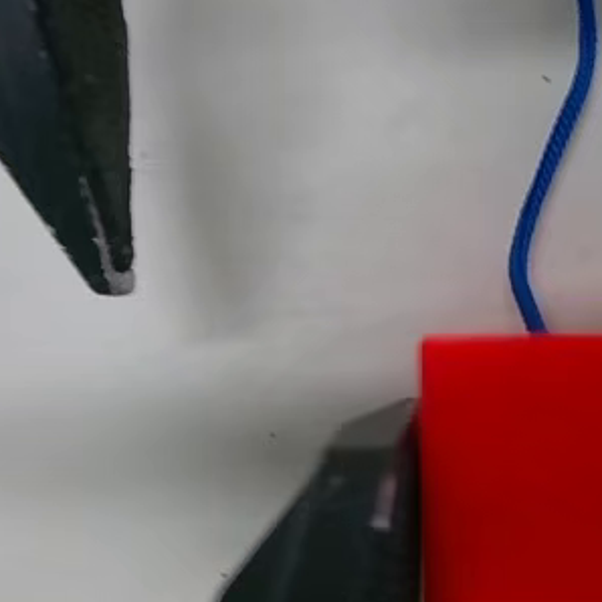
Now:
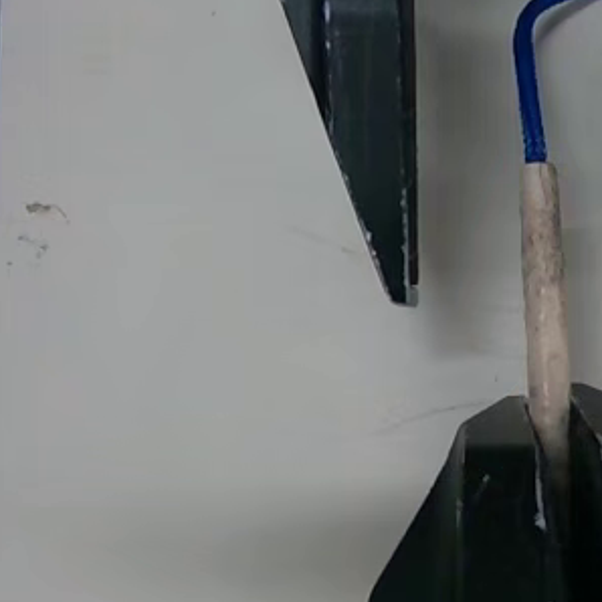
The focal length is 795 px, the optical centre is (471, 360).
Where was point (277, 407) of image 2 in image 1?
hidden
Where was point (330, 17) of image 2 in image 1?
moved
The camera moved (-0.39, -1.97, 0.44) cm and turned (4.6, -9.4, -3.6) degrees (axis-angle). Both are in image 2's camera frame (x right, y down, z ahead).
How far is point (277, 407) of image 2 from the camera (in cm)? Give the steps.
Same point in image 1: hidden, so can't triangulate
Estimated depth: about 11.2 cm
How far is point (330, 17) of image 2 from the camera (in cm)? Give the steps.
Same point in image 1: it moved, so can't triangulate
Estimated depth: about 8.4 cm
